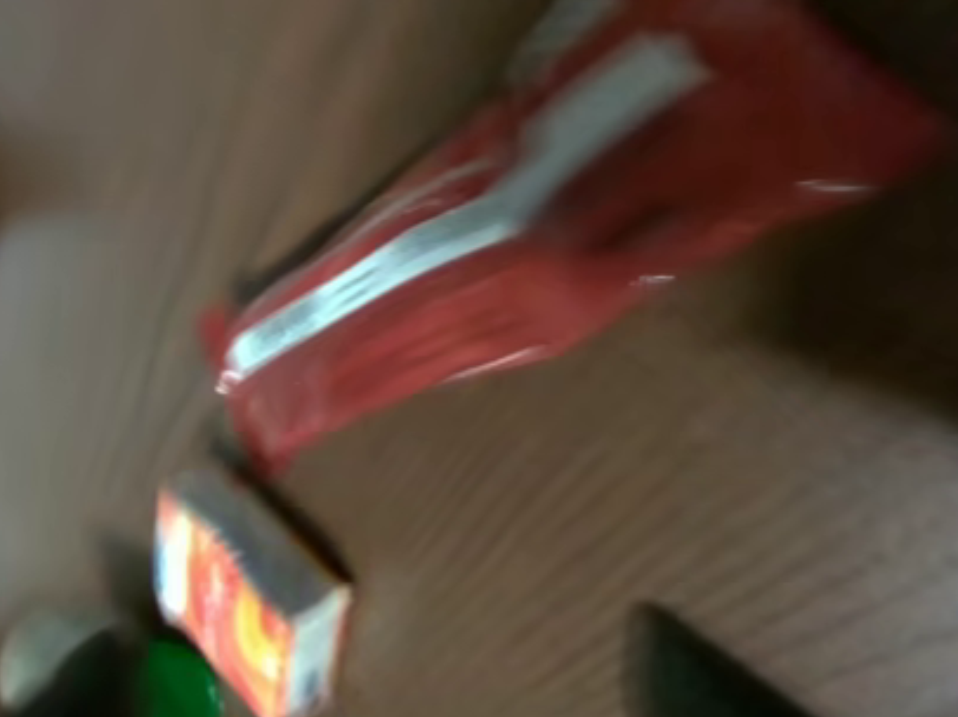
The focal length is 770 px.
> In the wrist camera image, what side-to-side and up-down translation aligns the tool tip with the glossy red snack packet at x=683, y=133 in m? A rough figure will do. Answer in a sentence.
Relative to where the gripper currently aims, the glossy red snack packet at x=683, y=133 lies 0.05 m right and 0.06 m up.
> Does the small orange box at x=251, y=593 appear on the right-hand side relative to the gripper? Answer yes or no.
no
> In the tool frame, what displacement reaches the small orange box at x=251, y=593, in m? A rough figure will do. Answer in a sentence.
The gripper should go 0.04 m left, 0.08 m down and 0.11 m forward.
